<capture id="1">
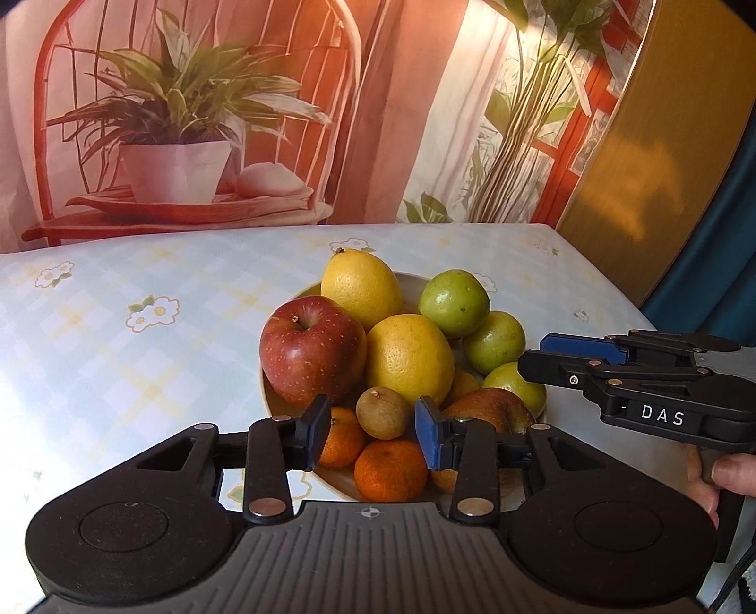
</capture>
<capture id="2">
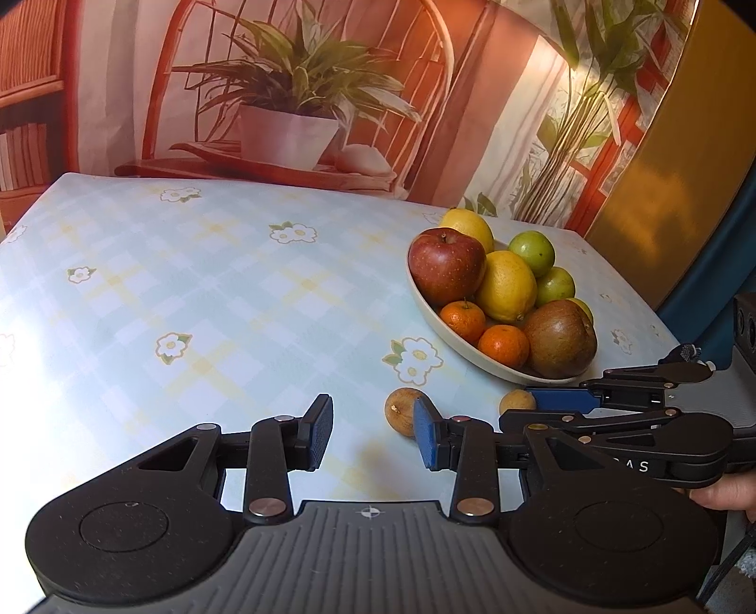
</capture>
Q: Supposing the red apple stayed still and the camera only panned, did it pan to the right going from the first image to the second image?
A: No.
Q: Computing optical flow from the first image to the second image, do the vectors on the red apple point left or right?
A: Right.
